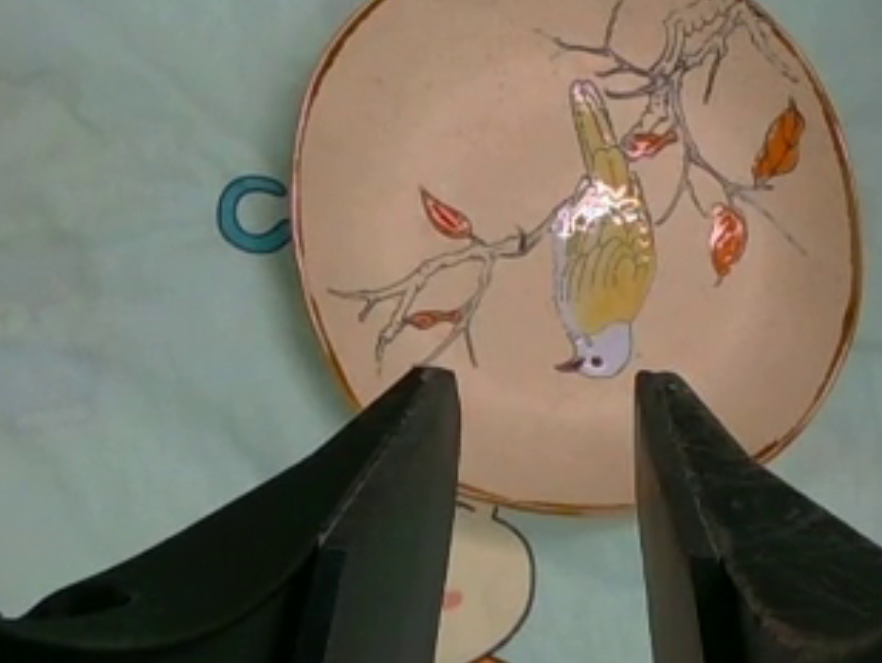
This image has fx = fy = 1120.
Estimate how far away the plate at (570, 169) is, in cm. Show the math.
True span ≈ 19.3 cm
Edges: (294, 224), (857, 224)
Apparent span = 857 - 294 = 563 px
Distance = focal length · true span / apparent span = 1120 · 19.3 / 563 = 38.4 cm
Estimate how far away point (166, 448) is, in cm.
34.3
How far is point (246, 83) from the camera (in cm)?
36.9
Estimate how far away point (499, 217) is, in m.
0.375
